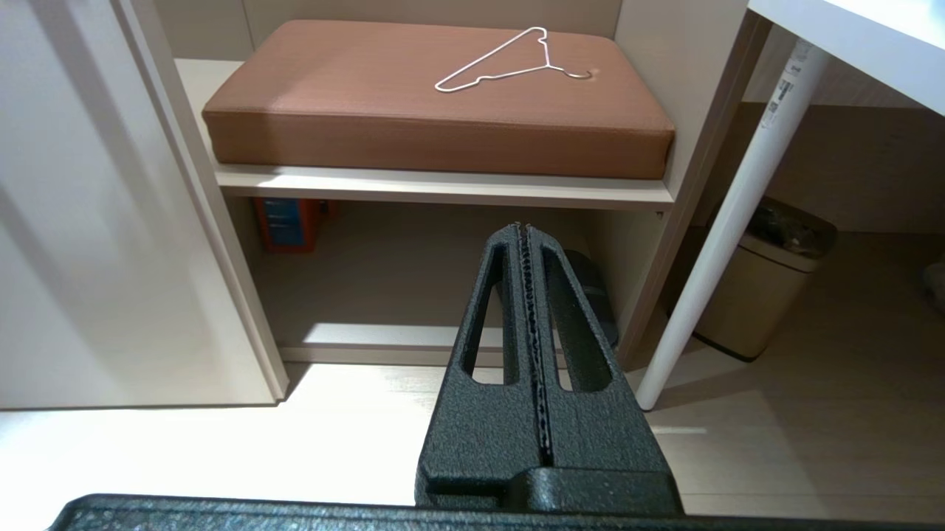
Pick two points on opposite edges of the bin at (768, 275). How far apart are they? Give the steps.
Physical size ≈ 32.6 cm
Endpoints: (728, 353), (802, 211)
Size in pixels = sqrt((802 - 728)^2 + (353 - 211)^2) = 160 px
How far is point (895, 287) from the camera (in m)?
1.182
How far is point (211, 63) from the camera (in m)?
1.039
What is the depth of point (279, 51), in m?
0.822
